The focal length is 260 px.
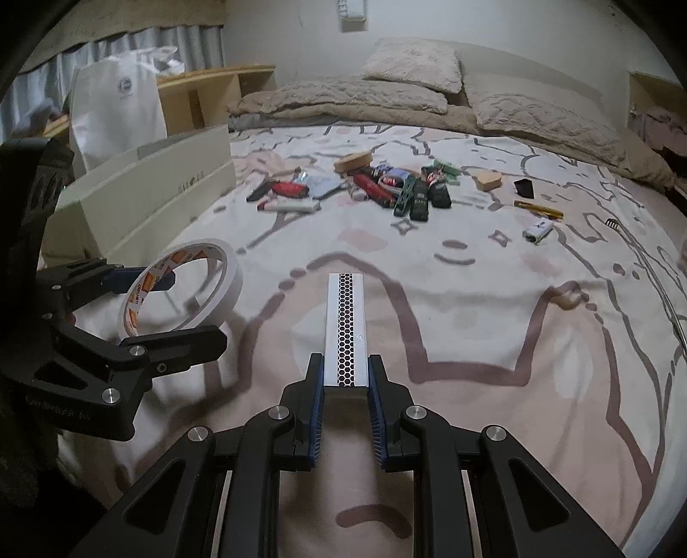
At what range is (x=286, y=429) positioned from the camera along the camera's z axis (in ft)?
0.23

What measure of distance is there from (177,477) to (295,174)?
465 mm

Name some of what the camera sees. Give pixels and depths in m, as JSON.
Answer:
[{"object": "honeycomb strip", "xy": [346, 326], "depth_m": 0.125}, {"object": "gold stick", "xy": [539, 209], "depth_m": 0.282}]

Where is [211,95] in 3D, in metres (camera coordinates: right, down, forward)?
(-0.628, -0.930, 0.853)

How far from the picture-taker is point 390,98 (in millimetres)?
713

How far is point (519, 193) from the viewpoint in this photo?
33.5cm

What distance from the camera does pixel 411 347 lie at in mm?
152

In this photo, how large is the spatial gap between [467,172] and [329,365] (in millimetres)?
433

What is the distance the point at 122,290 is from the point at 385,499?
209 millimetres

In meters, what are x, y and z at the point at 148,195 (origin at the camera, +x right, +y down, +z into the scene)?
(-0.236, -0.120, 0.236)

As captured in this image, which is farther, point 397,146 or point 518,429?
point 397,146

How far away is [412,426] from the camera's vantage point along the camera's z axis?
0.229 ft

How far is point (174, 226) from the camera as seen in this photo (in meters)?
0.29

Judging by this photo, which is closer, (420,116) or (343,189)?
(343,189)

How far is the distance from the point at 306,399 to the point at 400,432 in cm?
3.3

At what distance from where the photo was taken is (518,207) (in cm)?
29.4

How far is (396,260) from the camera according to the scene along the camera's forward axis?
0.21 m
